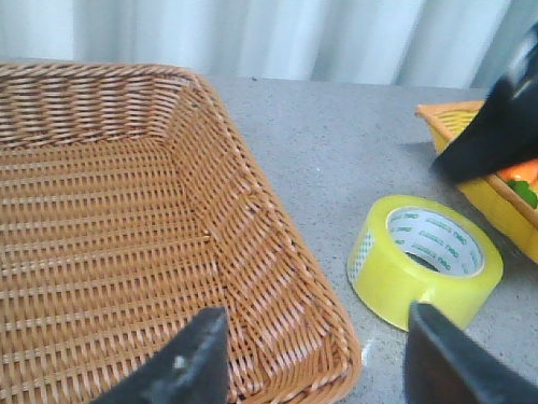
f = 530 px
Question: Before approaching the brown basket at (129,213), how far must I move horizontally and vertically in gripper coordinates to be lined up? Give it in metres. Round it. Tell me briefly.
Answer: Shift 0.13 m to the left and 0.06 m down.

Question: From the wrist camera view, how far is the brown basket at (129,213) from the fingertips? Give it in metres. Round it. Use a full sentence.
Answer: The distance separating the brown basket at (129,213) from the fingertips is 0.31 m.

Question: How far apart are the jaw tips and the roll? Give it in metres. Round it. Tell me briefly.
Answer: Straight-line range from the fingertips to the roll: 0.36 m.

